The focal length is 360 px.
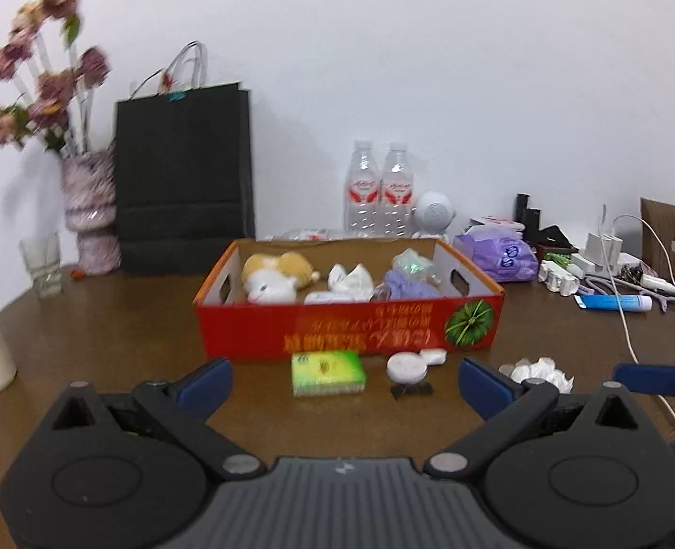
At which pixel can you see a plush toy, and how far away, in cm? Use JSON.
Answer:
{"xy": [277, 278], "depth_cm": 45.6}

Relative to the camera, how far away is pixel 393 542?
0.041m

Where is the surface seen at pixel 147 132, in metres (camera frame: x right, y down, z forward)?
(-0.327, -0.241, 0.512)

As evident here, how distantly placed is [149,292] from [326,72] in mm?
507

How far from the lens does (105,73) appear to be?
426mm

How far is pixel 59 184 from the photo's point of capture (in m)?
0.611

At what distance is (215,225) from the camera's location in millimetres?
569

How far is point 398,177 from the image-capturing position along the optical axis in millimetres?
632

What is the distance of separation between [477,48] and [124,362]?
2.681 feet

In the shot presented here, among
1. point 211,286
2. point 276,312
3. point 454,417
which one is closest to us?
point 454,417

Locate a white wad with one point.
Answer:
[536,373]

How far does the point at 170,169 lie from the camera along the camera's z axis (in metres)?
0.534

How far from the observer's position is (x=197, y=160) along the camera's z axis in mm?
532

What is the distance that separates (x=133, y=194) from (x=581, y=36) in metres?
1.060

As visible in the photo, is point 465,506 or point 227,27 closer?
point 465,506

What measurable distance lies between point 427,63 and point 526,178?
1.095 feet

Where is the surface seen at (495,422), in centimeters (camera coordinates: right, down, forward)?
(3.7, 3.5, 7.2)

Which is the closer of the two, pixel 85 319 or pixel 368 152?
pixel 85 319

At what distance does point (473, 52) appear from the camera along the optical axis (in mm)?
593
